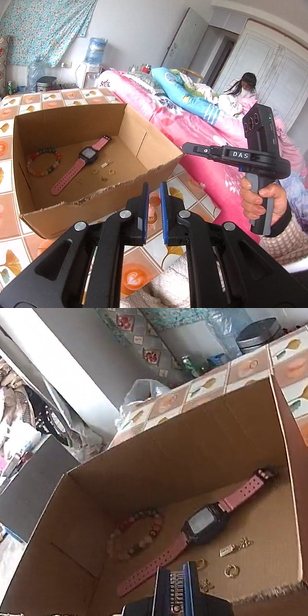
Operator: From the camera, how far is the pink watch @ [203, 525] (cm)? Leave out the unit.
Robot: 33.5
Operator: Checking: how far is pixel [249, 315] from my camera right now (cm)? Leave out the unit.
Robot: 185.9
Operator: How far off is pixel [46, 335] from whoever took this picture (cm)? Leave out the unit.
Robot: 173.5
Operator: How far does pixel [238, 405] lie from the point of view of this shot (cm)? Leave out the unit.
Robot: 31.3
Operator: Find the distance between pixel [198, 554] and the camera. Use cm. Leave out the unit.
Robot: 32.9
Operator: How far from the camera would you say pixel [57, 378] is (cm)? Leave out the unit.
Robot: 193.1
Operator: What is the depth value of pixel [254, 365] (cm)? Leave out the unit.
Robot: 60.3
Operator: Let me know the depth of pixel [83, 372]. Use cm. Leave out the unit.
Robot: 186.0
